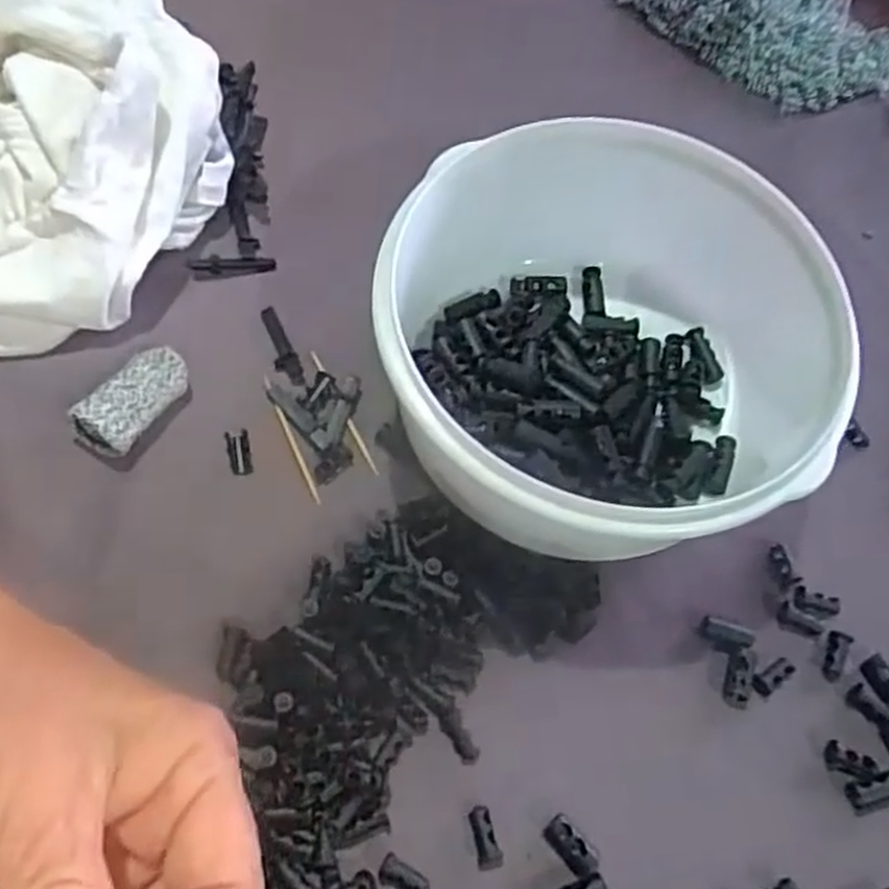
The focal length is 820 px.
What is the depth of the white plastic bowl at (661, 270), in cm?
30.7
